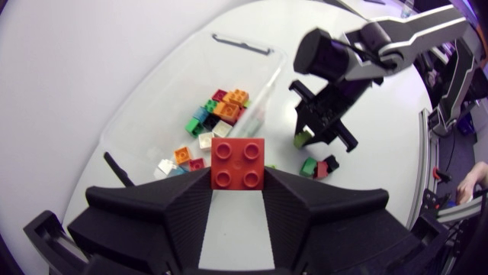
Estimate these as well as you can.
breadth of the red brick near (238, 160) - 3 cm
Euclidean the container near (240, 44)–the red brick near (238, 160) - 24 cm
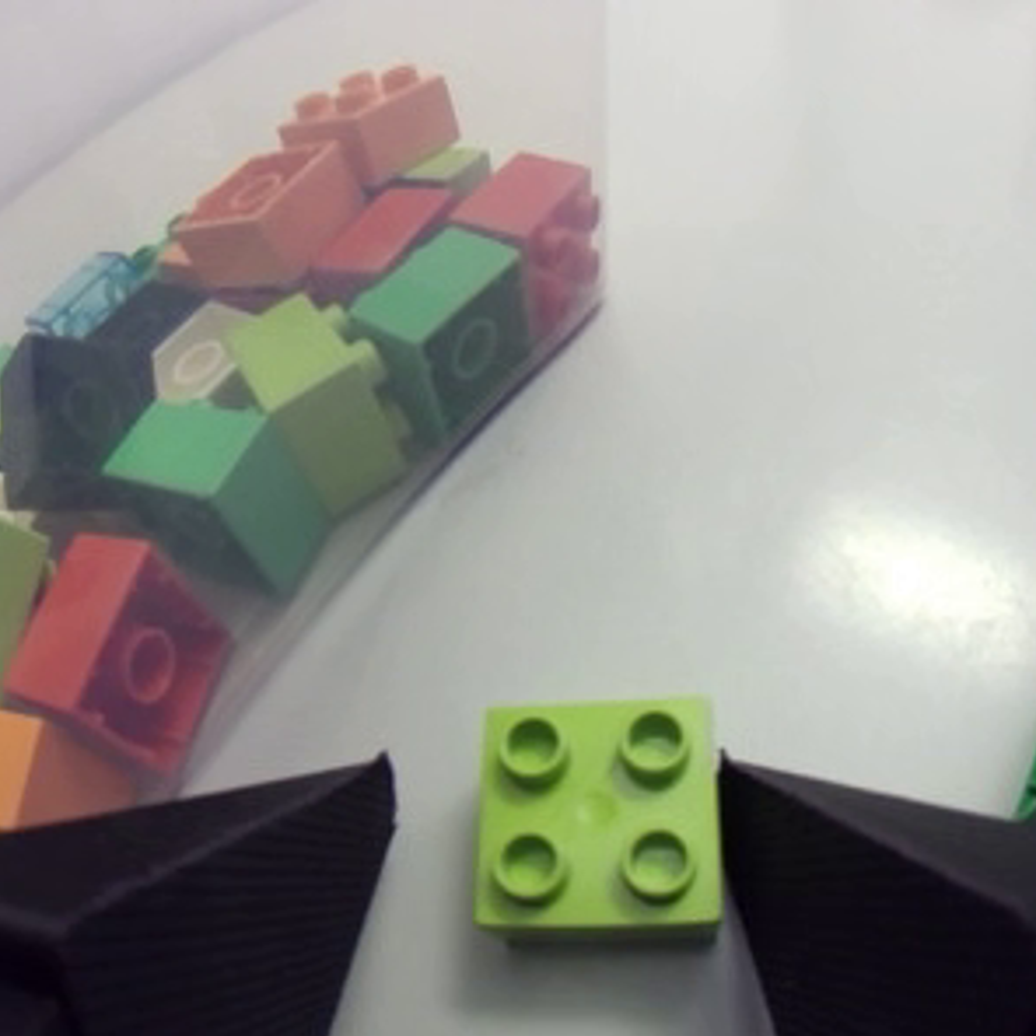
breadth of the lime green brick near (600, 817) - 3 cm
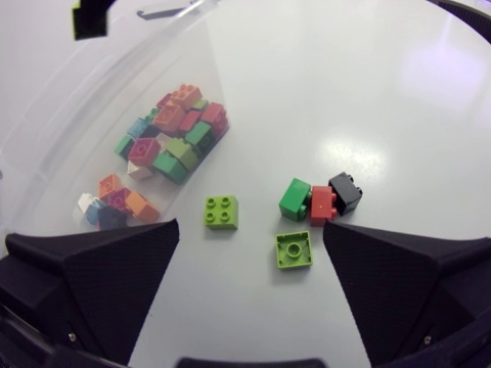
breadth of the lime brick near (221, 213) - 4 cm
